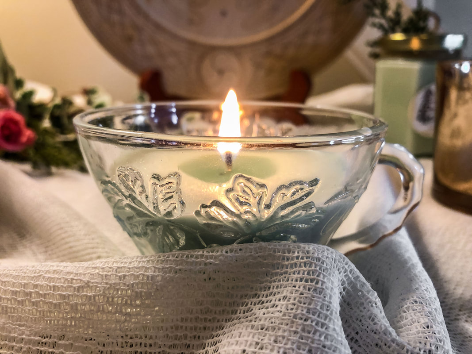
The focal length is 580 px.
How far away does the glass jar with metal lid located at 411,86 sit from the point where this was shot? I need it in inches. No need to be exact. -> The camera is 15 in from the glass jar with metal lid located at 411,86.
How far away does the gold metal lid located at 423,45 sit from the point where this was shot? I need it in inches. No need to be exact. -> The camera is 14 in from the gold metal lid located at 423,45.
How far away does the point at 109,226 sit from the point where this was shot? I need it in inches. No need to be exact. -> The camera is 12 in from the point at 109,226.
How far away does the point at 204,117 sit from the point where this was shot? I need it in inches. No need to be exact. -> The camera is 14 in from the point at 204,117.
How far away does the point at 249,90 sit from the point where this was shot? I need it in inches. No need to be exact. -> The camera is 21 in from the point at 249,90.
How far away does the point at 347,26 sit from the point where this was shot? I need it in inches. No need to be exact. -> The camera is 19 in from the point at 347,26.
